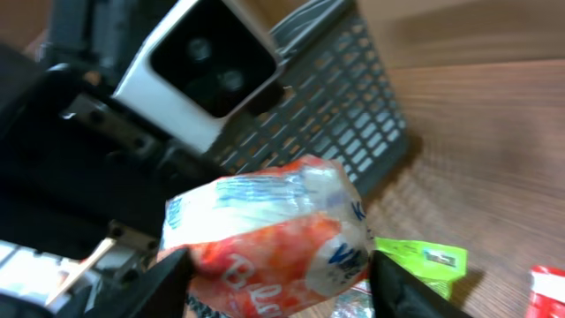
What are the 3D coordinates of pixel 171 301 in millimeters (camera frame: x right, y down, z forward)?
(-30, 40, 80)

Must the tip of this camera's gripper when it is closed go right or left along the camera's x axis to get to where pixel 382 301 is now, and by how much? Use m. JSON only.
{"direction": "right", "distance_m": 0.030}

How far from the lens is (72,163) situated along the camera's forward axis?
12.2 cm

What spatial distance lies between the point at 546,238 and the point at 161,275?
37.1cm

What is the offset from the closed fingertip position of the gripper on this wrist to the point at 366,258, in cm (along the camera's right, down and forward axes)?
(2.9, -0.1, 0.1)

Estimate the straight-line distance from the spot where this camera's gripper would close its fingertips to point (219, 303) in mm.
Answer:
26

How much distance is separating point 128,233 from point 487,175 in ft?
1.382

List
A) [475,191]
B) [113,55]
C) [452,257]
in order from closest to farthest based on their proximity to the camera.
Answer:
[113,55] < [452,257] < [475,191]

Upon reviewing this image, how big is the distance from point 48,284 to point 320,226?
97.54 inches

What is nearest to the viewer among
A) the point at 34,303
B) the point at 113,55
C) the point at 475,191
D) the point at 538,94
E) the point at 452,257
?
the point at 113,55

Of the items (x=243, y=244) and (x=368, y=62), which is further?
(x=368, y=62)

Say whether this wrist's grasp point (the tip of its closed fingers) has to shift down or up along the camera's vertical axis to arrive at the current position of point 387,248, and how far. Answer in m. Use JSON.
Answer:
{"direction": "down", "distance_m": 0.080}

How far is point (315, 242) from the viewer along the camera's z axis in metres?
0.088

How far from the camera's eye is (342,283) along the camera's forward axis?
0.098 m

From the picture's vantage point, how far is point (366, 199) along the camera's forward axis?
0.485 meters

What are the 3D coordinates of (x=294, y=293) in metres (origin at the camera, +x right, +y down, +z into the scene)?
(0.005, 0.046, 0.096)

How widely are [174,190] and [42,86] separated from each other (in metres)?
0.067

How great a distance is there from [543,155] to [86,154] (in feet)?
1.520

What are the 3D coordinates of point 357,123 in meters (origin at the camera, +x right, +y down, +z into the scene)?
(0.120, -0.054, 0.444)

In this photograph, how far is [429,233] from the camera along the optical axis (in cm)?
37.0

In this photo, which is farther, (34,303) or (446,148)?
(34,303)

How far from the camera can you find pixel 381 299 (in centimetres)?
8.3

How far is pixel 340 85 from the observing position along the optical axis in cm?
41.0

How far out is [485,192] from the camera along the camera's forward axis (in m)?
0.361

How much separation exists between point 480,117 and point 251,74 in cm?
46.4

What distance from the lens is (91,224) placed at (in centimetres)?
13.0

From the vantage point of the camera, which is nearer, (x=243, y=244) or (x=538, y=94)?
(x=243, y=244)
